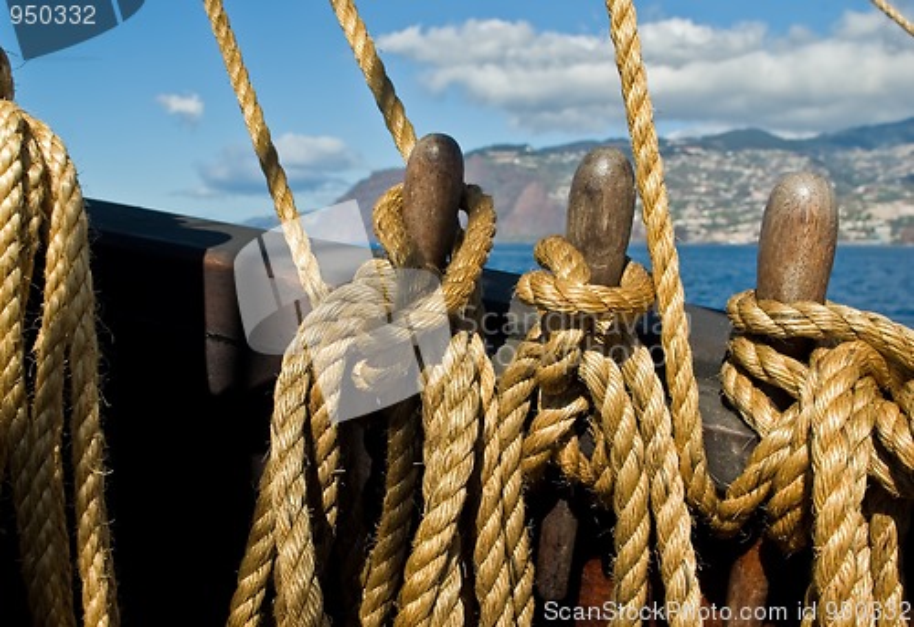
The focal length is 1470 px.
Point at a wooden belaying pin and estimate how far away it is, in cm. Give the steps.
Position in the image: (605, 267)
Endpoints: (547, 600), (609, 150)
Size in pixels = sqrt((609 - 547)^2 + (600 - 150)^2) = 454 px
True size: about 39.4 cm
Depth = focal length * true size / size in pixels = 1470 * 39.4 / 454 = 127.6 cm
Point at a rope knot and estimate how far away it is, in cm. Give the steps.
Position in the image: (578, 289)
Endpoints: (523, 275), (651, 304)
Size in pixels = sqrt((651 - 523)^2 + (304 - 275)^2) = 131 px
True size: about 11.3 cm
Depth = focal length * true size / size in pixels = 1470 * 11.3 / 131 = 126.8 cm
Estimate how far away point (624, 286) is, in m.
1.29
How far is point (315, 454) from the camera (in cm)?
129.3
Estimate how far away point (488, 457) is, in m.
1.28
